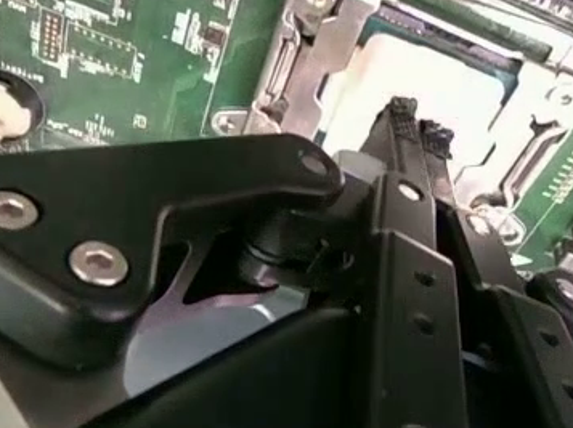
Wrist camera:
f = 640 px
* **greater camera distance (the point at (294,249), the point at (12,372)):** the point at (294,249)
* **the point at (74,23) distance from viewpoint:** 18.3 centimetres
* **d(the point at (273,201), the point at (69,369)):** 4.1 centimetres
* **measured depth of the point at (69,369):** 7.4 centimetres
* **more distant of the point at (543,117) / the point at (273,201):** the point at (543,117)
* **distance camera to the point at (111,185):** 8.6 centimetres
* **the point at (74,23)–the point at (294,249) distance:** 11.1 centimetres
